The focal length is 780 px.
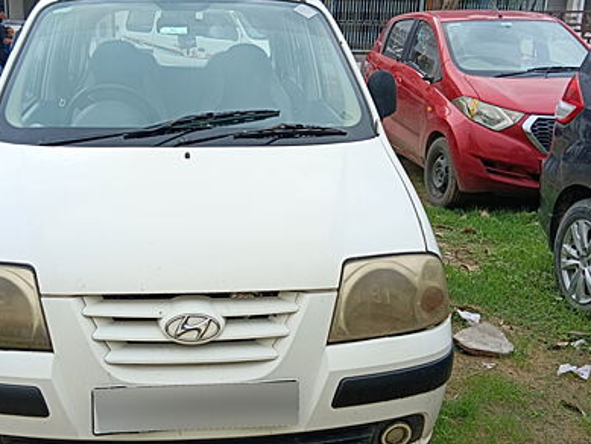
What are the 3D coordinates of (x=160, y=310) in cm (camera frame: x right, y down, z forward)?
(-38, 25, 217)

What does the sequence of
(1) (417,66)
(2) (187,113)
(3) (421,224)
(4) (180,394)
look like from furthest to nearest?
(1) (417,66) → (2) (187,113) → (3) (421,224) → (4) (180,394)

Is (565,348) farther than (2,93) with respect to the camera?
Yes

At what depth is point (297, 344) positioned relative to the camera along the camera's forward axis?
223 cm

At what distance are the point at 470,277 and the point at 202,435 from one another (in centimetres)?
311

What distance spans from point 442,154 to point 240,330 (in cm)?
477

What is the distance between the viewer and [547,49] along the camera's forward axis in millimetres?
7130

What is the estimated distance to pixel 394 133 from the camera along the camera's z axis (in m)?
7.86

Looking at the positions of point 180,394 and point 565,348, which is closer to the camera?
point 180,394

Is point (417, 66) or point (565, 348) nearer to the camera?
point (565, 348)

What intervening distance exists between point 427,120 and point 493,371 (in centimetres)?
347

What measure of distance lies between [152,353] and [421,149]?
17.3 ft

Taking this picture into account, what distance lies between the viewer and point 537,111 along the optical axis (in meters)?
6.13

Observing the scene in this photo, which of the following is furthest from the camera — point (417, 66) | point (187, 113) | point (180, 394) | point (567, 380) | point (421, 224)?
point (417, 66)

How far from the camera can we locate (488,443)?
3150 millimetres

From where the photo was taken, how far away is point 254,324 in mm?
2221

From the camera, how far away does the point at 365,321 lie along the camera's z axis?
91.9 inches

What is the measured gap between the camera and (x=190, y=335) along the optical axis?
2.16 meters

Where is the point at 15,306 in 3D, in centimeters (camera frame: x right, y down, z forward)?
(-80, 24, 217)

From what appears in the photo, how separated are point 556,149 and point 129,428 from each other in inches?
129

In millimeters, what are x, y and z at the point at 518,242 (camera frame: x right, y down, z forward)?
(1562, 147, 5683)

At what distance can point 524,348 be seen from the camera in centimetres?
405

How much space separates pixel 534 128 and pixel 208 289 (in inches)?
176
